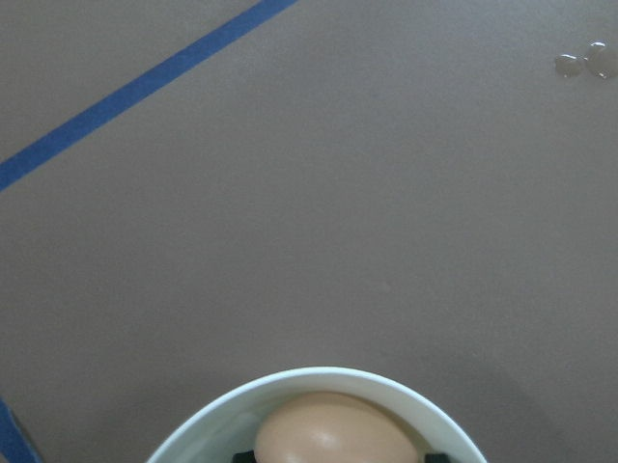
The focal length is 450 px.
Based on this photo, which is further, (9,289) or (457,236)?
(457,236)

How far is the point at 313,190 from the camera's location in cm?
19.6

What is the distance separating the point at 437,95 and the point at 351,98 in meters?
0.044

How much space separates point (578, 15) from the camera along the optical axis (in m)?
0.251

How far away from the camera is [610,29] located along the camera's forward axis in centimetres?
25.2

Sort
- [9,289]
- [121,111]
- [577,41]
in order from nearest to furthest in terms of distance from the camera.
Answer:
[9,289]
[121,111]
[577,41]

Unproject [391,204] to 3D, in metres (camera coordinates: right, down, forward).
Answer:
(0.037, -0.013, 0.200)

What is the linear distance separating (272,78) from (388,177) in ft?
0.230

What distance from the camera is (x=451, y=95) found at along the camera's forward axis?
221 mm

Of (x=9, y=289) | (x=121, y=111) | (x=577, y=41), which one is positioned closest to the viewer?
(x=9, y=289)

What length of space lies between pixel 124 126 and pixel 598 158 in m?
0.227

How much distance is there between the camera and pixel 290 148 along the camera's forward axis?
0.653ft

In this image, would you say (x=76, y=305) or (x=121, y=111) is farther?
(x=121, y=111)

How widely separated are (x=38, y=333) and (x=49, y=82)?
0.104m

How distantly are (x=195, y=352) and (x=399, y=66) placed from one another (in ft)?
0.533

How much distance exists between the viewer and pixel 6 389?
0.156 metres

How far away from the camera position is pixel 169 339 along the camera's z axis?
6.70 inches

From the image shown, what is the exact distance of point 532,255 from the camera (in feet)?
0.675

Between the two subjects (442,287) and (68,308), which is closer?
(68,308)

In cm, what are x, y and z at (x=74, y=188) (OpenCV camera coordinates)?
(-9.3, -1.8, 17.8)

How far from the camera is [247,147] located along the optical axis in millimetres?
196

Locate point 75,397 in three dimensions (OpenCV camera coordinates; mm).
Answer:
(-83, 58, 160)

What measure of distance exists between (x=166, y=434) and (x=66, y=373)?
1.66 inches
